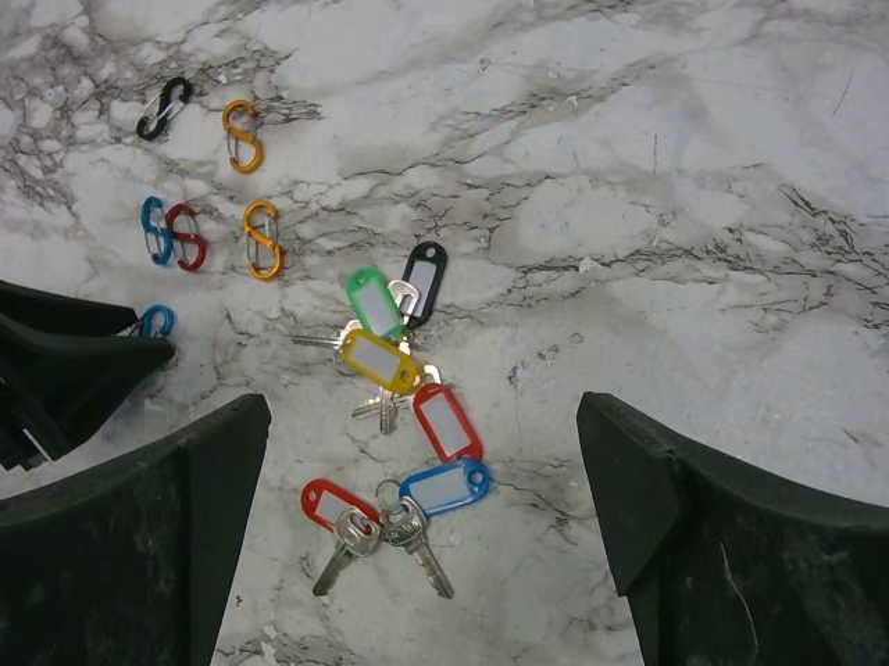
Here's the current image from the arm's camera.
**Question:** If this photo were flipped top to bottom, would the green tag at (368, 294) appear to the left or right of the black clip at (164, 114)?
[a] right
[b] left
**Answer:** a

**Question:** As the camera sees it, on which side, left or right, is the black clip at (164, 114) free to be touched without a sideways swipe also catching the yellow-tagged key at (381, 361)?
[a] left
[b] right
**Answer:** a

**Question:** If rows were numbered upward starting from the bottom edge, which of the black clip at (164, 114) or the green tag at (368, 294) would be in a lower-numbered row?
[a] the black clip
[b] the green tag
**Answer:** b

